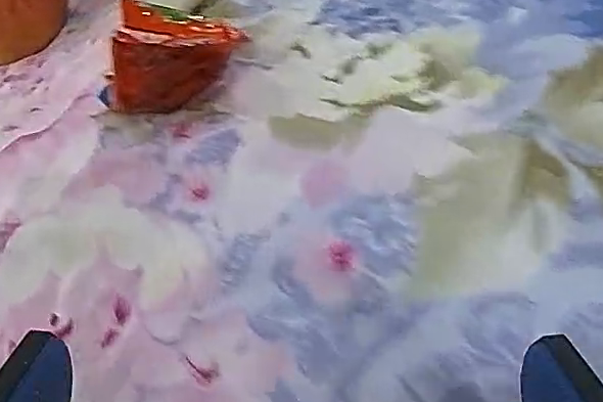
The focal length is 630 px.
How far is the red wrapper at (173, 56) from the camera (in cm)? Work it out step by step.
True size ~ 4.5 cm
Opposite edges: (158, 114), (185, 13)
Size in pixels = sqrt((185 - 158)**2 + (114 - 13)**2) = 105 px
Depth = focal length * true size / size in pixels = 630 * 4.5 / 105 = 27.0 cm
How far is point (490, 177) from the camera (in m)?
0.182
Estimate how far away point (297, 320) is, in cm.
17.5
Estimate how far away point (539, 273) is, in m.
0.155
